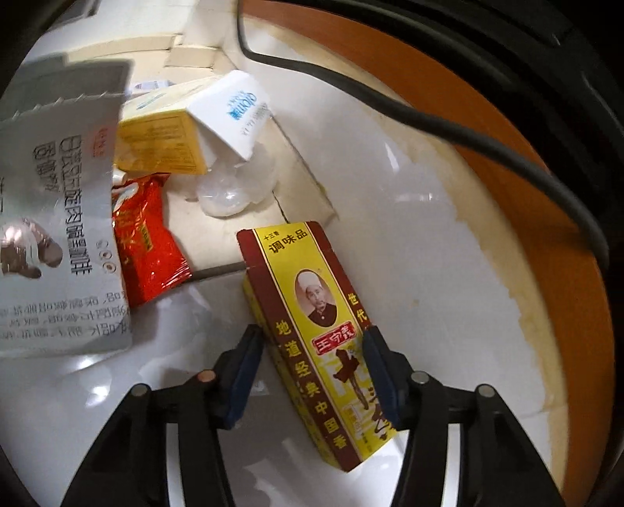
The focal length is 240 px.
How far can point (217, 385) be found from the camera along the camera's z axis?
72mm

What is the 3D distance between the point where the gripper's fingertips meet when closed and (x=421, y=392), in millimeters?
73

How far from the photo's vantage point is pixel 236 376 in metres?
0.078

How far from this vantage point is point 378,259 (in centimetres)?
14.4

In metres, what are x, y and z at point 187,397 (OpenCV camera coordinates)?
(-0.041, 0.043, 0.061)

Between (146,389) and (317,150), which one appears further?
(317,150)

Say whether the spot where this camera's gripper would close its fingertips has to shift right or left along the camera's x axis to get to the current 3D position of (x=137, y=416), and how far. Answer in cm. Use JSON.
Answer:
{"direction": "left", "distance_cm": 5.6}

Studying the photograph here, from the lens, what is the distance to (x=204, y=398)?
63 mm

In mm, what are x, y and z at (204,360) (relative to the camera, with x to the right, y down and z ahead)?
(-59, 53, 115)

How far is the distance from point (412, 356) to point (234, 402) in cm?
11.2

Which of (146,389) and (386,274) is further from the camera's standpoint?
(386,274)

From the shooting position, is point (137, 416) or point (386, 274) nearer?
point (137, 416)

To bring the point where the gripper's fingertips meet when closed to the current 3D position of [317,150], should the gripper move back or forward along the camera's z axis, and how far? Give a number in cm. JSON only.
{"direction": "forward", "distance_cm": 3.6}

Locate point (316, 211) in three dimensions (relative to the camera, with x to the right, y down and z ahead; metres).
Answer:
(0.003, -0.041, 0.177)

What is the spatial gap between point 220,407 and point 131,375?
0.085m

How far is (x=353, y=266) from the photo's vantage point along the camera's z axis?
0.530 ft

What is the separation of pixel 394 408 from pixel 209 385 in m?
0.063

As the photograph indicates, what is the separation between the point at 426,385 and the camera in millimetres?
68

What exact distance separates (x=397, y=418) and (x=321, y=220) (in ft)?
0.462

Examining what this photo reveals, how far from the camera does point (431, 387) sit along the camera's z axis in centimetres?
6.7

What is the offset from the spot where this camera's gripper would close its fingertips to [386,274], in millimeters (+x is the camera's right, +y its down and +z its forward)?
(44, -31, 12)

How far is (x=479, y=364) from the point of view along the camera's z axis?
9.7 centimetres

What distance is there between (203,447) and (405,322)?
126mm

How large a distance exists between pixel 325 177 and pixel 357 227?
4.6cm

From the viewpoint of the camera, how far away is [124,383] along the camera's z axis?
9.4 cm
